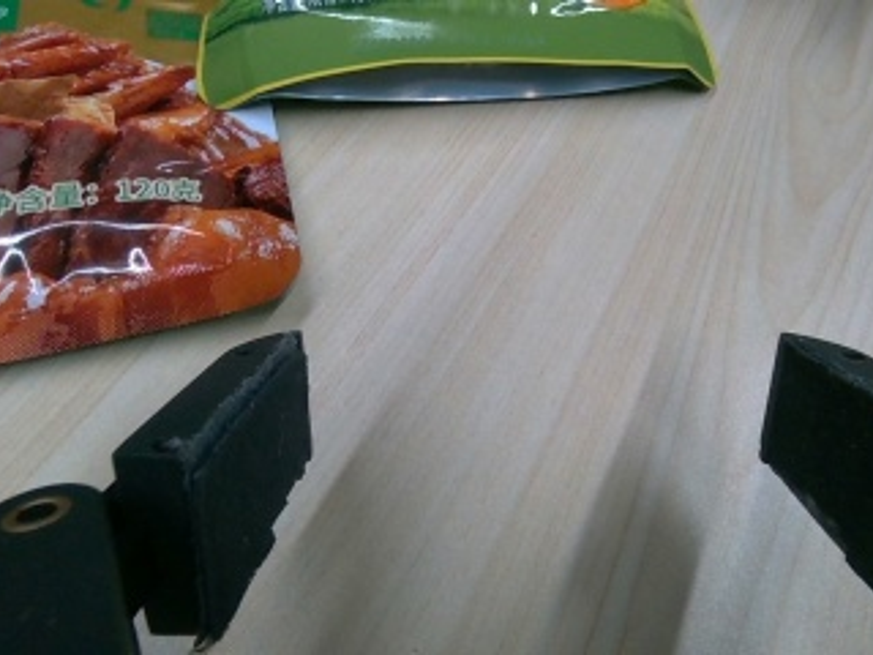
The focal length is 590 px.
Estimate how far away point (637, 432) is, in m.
0.125
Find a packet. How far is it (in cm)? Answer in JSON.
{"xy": [383, 50], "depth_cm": 15.1}
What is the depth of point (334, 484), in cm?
11.5
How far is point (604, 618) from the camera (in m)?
0.107
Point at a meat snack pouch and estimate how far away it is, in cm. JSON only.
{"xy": [102, 230], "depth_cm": 12.8}
